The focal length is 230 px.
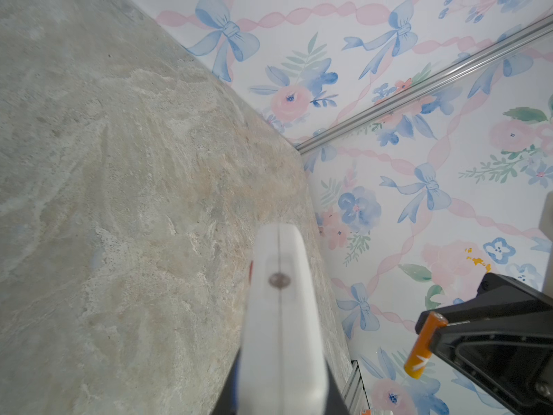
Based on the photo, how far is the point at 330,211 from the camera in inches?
33.83

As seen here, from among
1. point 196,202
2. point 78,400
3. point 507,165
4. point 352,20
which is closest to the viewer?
point 78,400

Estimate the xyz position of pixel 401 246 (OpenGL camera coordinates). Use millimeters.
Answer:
(395, -115, -728)

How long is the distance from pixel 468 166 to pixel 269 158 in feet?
1.897

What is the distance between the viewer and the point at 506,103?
651mm

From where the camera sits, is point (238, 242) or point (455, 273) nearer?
point (238, 242)

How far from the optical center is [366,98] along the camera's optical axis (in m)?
0.754

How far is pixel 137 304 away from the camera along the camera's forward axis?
0.234m

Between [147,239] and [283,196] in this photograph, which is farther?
[283,196]

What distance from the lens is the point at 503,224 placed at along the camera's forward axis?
2.013 feet

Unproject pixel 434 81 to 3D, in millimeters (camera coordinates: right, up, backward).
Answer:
(489, 361, -721)

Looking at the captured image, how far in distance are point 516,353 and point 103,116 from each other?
0.414 meters

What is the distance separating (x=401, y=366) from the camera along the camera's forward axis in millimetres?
686

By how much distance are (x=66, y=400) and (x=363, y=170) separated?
0.838 metres

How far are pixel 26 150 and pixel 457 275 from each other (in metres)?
0.878

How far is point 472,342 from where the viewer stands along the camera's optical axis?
0.482 ft

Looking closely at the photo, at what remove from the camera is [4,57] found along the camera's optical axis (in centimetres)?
20.4

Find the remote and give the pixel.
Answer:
(281, 304)
